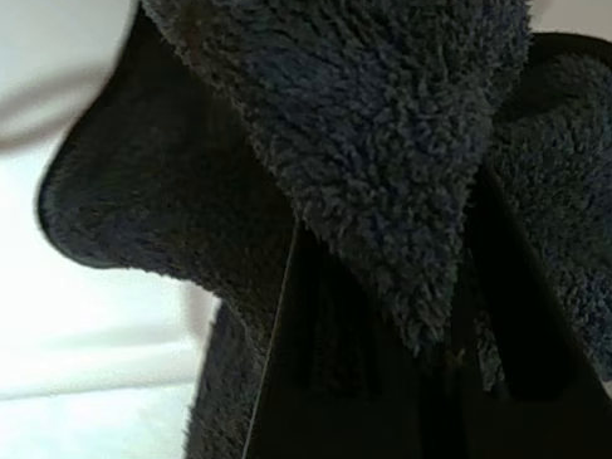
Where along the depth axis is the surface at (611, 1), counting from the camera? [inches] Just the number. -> 15.6
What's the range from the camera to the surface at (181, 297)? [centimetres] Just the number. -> 33.6
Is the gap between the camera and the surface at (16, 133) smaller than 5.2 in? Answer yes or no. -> No.
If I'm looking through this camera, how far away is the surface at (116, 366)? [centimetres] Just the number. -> 33.6
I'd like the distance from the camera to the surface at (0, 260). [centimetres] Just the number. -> 32.0
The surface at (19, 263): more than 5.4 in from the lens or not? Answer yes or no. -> Yes.
